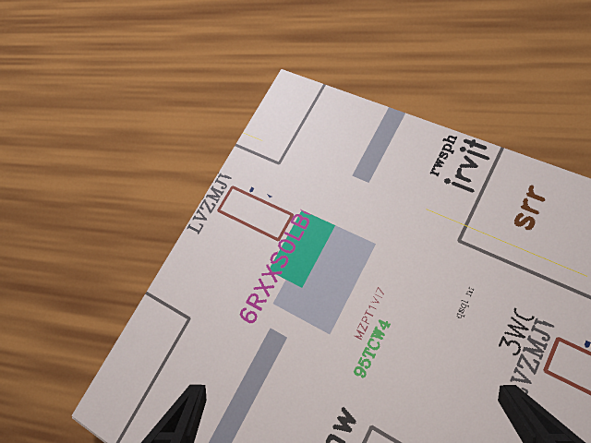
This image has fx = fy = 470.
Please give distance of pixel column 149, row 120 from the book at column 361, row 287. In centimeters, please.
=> About 13.3 cm
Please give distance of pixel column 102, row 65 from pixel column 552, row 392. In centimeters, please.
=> About 24.4 cm
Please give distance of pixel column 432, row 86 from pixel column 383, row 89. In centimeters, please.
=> About 2.1 cm
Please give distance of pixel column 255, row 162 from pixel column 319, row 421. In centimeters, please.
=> About 9.9 cm
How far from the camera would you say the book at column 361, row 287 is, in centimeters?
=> About 16.5 cm
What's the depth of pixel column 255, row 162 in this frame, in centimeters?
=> About 18.9 cm
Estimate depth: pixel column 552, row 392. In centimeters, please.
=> About 14.3 cm
